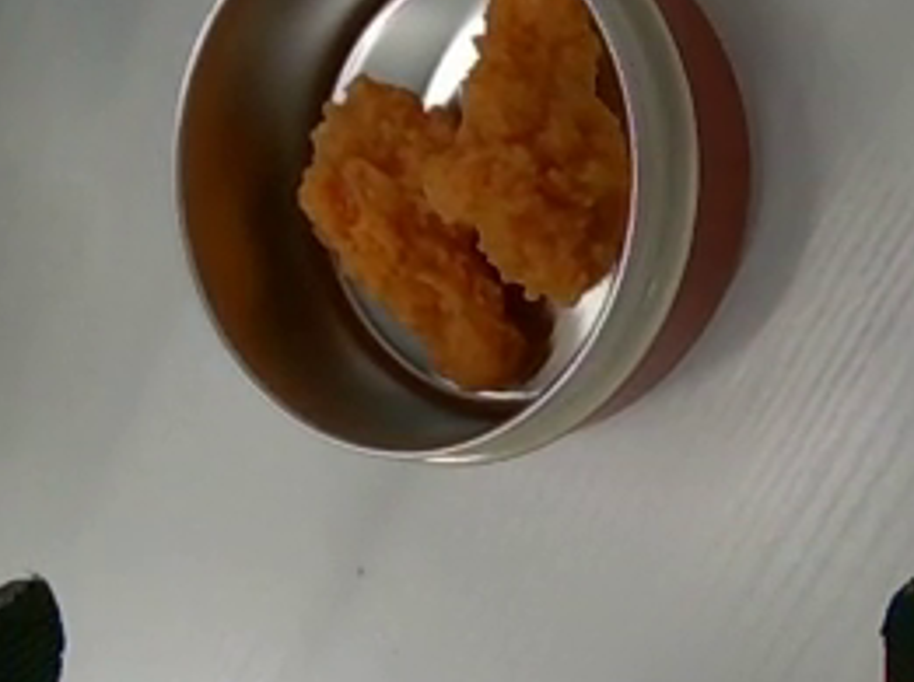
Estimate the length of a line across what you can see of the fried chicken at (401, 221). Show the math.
Real size ≈ 6.7 cm
Opposite edges: (351, 88), (463, 386)
Size in the image = √((463 - 351)² + (386 - 88)²) = 318 px
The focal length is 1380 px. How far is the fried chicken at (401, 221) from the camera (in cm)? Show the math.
Distance from the camera = focal length × real size / size in the image = 1380 × 6.7 / 318 = 29.1 cm
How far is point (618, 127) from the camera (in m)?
0.268
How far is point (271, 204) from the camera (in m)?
0.310
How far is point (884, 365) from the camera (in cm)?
27.4
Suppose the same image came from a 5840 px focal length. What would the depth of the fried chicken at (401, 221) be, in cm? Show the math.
Distance from the camera = focal length × real size / size in the image = 5840 × 6.7 / 318 = 123.0 cm
